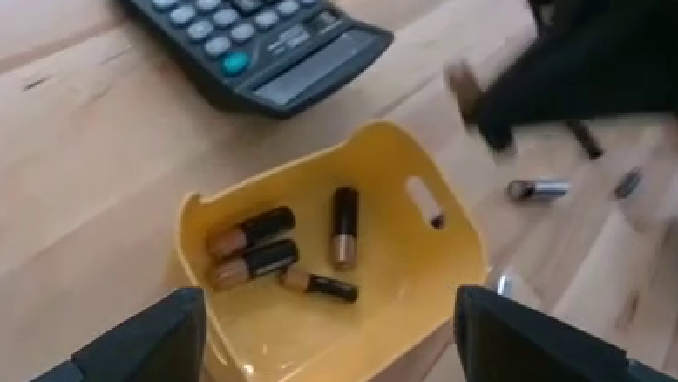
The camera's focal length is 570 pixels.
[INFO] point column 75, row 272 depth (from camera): 0.250m
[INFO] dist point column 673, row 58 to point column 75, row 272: 0.257m
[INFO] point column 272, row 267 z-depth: 0.291m
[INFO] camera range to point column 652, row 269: 0.479m
